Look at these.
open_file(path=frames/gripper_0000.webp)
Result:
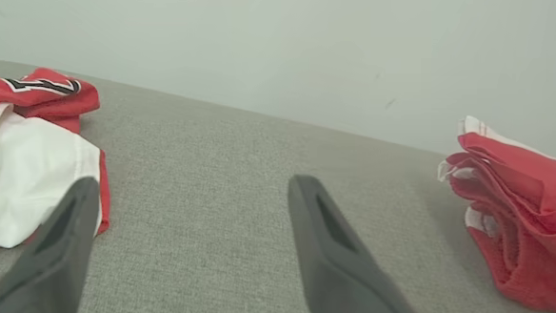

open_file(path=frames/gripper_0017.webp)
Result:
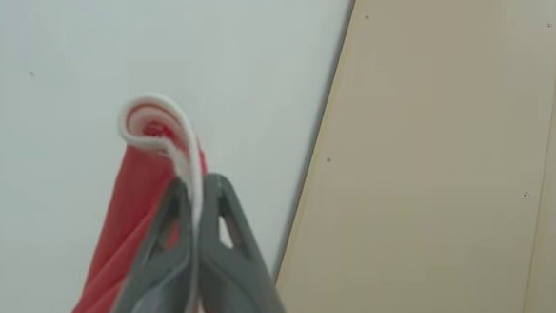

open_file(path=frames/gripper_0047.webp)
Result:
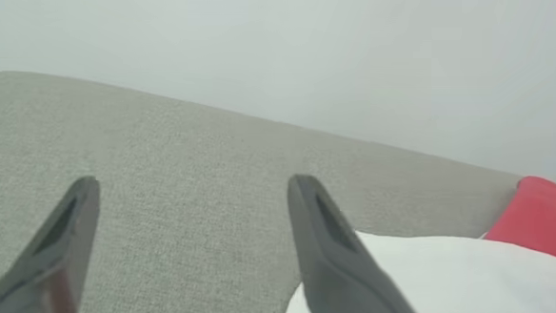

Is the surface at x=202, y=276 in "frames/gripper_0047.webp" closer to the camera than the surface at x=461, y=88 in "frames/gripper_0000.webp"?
Yes
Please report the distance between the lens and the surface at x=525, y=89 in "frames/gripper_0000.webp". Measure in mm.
727 millimeters
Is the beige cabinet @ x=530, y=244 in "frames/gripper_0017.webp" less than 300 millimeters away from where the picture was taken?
No
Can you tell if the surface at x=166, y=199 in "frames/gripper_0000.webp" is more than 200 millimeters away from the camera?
Yes
